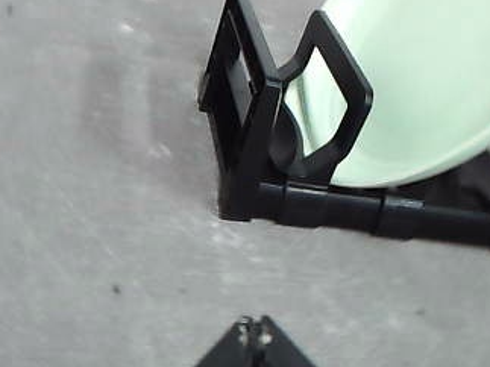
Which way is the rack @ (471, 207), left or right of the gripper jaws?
Compared with the jaws, the rack @ (471, 207) is off to the right.

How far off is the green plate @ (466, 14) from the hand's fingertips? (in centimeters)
The straight-line distance between the gripper tips and the green plate @ (466, 14) is 30.4 cm.

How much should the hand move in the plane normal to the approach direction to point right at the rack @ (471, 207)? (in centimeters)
To center the rack @ (471, 207) on the tool axis, the gripper moves 12.4 cm to the right and 6.9 cm down.

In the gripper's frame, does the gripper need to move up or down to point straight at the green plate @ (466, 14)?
For pointing at the green plate @ (466, 14), the required vertical shift in gripper coordinates is up.

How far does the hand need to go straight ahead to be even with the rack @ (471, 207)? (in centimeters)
Measured along the approach axis, the fingertips are short of the rack @ (471, 207) by 25.2 cm.

